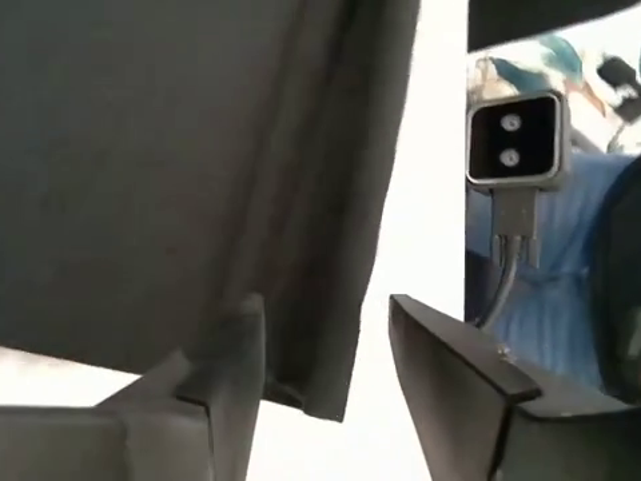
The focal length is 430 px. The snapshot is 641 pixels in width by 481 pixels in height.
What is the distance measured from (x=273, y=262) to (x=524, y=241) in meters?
0.152

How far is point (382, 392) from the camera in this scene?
0.631 feet

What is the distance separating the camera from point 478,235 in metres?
0.250

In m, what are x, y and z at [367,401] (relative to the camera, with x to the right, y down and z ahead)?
(0.020, 0.069, 0.185)

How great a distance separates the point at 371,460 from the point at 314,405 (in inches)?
2.09

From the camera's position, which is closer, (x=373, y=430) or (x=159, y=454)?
(x=159, y=454)

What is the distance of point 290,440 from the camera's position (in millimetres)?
154

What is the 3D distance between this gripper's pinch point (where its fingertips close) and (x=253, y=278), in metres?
0.045

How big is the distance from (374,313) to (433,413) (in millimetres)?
105

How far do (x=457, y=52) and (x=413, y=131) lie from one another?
68 millimetres

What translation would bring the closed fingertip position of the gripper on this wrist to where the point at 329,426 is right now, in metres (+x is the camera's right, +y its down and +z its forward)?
(0.002, 0.053, 0.059)

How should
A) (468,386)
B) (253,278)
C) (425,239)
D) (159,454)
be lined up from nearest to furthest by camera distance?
(159,454)
(468,386)
(253,278)
(425,239)

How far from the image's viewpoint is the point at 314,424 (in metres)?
0.163

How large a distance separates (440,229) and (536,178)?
0.176 ft

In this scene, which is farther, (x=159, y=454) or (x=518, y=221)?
(x=518, y=221)

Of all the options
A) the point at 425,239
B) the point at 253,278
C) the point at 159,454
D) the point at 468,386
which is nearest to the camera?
the point at 159,454

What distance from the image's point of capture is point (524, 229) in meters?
0.236

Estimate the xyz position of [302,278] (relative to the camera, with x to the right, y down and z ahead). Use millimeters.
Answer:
(-7, 14, 157)

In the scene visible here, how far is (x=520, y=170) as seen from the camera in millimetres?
230

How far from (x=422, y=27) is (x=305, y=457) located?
20.1 centimetres

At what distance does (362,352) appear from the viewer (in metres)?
0.182

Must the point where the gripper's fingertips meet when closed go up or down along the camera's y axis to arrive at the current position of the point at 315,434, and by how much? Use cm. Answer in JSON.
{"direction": "down", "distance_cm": 5.4}

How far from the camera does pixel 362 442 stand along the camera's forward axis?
0.600 ft

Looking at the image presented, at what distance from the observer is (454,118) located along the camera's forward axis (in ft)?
0.782

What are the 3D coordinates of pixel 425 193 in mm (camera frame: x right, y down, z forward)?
(51, -23, 217)

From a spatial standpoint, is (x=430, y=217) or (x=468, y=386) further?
(x=430, y=217)

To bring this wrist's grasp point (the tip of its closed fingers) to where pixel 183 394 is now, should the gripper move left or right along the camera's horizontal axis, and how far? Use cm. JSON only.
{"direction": "left", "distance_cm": 2.1}
